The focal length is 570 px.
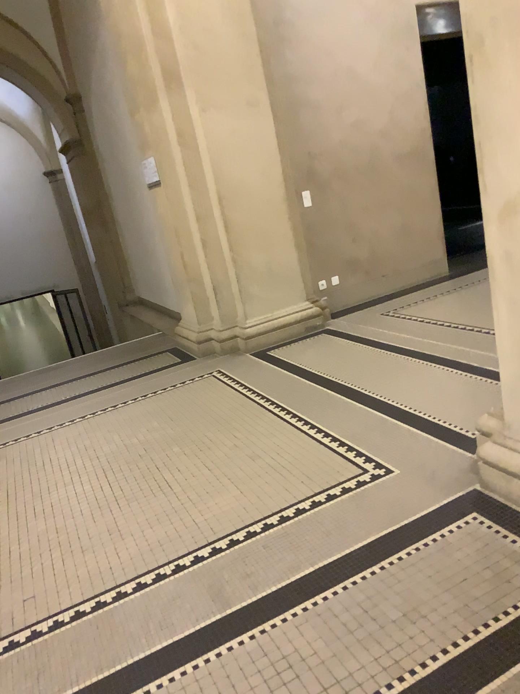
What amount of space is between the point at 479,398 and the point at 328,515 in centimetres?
128

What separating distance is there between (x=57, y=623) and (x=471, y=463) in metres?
1.83

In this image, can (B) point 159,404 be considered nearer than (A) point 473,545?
No

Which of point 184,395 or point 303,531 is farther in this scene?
point 184,395

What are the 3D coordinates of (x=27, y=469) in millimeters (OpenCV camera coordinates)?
(-1446, 808, 3576)

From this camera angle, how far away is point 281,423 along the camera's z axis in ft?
11.4

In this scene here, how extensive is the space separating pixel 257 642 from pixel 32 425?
9.96 ft

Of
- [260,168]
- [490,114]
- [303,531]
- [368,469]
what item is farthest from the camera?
[260,168]

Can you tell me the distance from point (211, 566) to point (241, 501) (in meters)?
0.46

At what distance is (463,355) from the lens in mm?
3883

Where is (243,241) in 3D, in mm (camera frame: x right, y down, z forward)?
(-130, -855, 4996)

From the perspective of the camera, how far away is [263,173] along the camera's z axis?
488cm

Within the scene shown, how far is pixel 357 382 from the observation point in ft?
12.5

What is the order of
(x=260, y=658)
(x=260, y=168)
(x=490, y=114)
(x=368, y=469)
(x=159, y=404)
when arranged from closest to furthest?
(x=260, y=658)
(x=490, y=114)
(x=368, y=469)
(x=159, y=404)
(x=260, y=168)

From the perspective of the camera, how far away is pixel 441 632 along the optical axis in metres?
1.72

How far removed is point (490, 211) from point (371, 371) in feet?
6.83

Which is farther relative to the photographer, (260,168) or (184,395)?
(260,168)

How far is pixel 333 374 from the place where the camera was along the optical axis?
4047mm

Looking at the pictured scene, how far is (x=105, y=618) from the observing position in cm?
210

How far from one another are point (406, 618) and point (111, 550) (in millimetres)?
1326

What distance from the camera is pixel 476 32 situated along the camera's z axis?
1.84 m

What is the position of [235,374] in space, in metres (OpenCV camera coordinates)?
(-0.18, 0.27, 4.53)

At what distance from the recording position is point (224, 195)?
4934 millimetres
